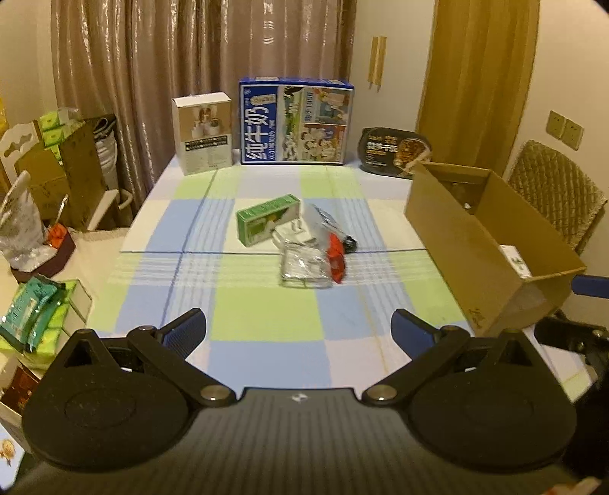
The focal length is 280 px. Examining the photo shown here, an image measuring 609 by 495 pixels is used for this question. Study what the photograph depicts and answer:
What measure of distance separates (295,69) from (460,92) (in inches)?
37.31

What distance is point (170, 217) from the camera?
533mm

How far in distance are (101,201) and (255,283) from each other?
1.207 meters

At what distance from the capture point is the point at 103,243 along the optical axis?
0.845 metres

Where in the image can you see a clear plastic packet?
(305, 269)

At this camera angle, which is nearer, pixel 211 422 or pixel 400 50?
pixel 211 422

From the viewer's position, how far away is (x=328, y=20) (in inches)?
45.76

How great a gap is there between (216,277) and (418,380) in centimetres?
39.6

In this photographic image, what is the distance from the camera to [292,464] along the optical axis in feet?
0.130

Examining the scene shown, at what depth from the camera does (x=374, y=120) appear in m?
1.129

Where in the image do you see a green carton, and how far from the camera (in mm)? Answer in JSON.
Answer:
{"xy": [267, 223], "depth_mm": 481}

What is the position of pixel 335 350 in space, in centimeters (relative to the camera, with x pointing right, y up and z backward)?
(4.5, -13.6, -33.9)

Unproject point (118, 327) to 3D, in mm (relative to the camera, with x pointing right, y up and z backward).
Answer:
(-255, -119, -330)

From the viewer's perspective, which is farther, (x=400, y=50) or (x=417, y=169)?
(x=400, y=50)

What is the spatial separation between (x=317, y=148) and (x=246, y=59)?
1013 millimetres

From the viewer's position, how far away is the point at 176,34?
109.0 cm

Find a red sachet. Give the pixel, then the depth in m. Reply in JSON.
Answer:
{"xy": [336, 259], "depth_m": 0.414}

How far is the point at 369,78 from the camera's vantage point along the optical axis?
1.080m

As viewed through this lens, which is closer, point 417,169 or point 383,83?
point 417,169

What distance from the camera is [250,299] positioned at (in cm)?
39.6
